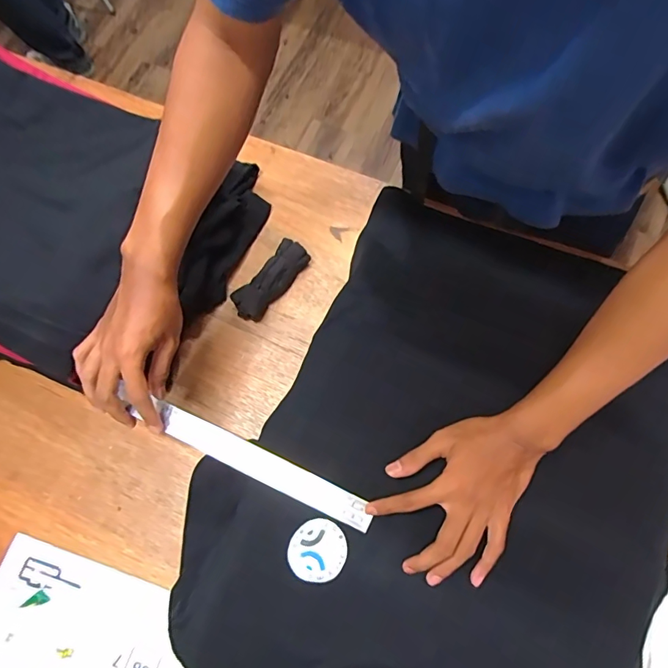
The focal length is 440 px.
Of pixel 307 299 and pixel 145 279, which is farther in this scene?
pixel 307 299

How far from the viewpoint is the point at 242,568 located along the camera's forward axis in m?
0.440

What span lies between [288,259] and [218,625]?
1.450ft

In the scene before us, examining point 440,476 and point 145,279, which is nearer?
point 440,476

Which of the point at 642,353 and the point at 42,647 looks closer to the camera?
the point at 642,353

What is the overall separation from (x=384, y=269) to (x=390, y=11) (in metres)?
0.280

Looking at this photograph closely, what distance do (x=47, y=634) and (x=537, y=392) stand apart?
602 mm

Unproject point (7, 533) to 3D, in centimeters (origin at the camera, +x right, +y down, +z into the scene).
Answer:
(-39.9, 24.9, 56.7)

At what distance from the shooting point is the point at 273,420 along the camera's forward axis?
51.2 cm

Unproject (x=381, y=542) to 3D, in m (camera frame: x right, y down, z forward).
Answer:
(0.050, 0.213, 0.433)

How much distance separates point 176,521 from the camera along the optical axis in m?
0.558

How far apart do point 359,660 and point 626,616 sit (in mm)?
262

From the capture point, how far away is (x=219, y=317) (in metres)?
0.643

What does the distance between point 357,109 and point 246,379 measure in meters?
1.497

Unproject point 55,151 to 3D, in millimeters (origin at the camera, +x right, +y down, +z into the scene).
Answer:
(-386, -252, 675)

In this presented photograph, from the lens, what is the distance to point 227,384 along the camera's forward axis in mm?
614

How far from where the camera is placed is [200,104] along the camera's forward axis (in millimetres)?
433

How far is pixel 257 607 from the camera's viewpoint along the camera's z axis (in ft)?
1.368

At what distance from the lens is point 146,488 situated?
57.5 cm

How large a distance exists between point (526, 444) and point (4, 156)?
2.546 ft

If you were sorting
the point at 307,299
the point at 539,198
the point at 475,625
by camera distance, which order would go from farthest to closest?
the point at 307,299
the point at 539,198
the point at 475,625

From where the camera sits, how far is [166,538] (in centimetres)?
55.3

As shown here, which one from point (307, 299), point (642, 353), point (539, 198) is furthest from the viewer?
point (307, 299)
